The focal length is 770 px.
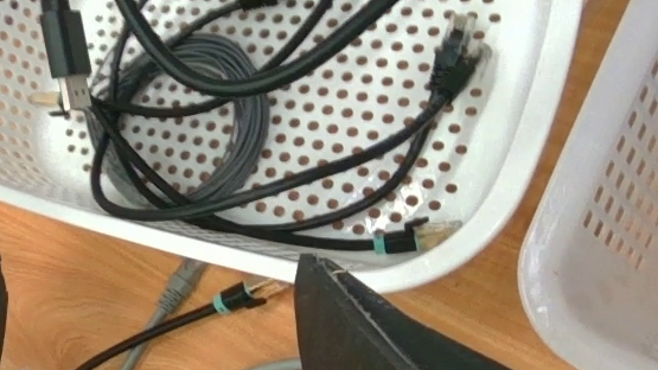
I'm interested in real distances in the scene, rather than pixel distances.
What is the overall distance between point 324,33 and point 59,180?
7.81 inches

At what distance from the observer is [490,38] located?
0.439m

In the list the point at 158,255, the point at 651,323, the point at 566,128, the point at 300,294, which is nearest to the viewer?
the point at 300,294

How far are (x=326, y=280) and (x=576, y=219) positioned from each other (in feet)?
0.672

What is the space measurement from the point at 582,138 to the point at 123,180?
0.270m

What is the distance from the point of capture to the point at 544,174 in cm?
42.3

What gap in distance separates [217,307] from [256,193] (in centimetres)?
6.8

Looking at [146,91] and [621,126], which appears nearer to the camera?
[621,126]

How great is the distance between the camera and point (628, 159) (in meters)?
0.336

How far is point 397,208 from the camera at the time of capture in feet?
1.403

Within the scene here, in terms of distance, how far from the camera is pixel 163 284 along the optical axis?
1.498ft

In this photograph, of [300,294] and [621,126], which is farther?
[621,126]

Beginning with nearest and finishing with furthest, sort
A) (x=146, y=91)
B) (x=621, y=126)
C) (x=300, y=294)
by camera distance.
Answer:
(x=300, y=294), (x=621, y=126), (x=146, y=91)

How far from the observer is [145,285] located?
1.505 feet

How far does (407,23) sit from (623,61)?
15.9cm

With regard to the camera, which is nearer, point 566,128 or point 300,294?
point 300,294

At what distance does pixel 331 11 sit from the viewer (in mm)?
473

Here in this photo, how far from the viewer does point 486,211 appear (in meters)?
0.332

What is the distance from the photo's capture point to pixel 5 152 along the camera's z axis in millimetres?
478

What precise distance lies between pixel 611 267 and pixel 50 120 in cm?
36.0

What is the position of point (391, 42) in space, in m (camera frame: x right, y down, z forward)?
(0.033, -0.082, 0.456)

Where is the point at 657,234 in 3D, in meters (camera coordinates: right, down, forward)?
(0.140, 0.022, 0.379)

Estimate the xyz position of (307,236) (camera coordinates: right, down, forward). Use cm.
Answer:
(-1.4, 2.8, 42.3)
